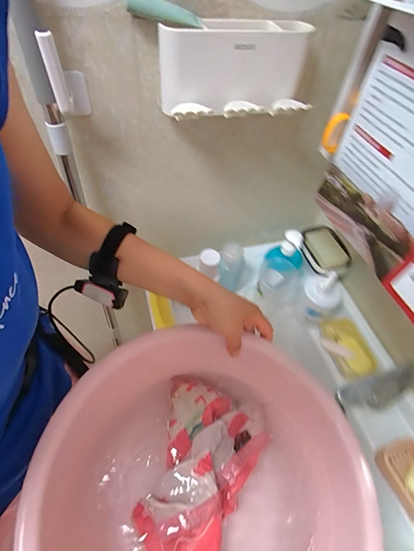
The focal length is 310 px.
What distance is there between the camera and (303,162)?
2.119 ft

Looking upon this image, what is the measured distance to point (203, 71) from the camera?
1.467 ft

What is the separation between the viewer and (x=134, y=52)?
437mm

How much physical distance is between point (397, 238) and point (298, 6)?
0.346m

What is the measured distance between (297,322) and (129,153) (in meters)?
0.521

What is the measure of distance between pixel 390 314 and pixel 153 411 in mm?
518

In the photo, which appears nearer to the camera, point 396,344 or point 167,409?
point 167,409

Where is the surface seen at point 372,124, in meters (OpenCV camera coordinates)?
(0.227, -0.207, 0.428)

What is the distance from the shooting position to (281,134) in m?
0.599

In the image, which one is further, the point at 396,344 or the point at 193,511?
the point at 396,344

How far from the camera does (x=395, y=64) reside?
377mm

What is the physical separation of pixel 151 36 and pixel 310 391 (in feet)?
1.728

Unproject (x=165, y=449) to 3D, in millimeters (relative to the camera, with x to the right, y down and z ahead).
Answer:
(-60, 253, 452)

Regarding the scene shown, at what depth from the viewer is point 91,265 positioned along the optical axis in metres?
0.415

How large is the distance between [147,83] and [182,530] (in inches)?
24.55

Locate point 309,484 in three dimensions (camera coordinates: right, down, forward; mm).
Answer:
(143, 292, 436)

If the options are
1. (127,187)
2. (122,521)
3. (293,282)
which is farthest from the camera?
(293,282)

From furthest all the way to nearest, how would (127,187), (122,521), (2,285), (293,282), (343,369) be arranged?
(293,282), (343,369), (127,187), (122,521), (2,285)

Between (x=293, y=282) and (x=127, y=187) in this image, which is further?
(x=293, y=282)

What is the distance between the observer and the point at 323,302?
0.645 m

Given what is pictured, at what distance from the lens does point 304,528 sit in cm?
41.7

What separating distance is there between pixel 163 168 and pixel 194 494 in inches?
20.68

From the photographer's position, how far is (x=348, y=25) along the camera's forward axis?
1.527 ft
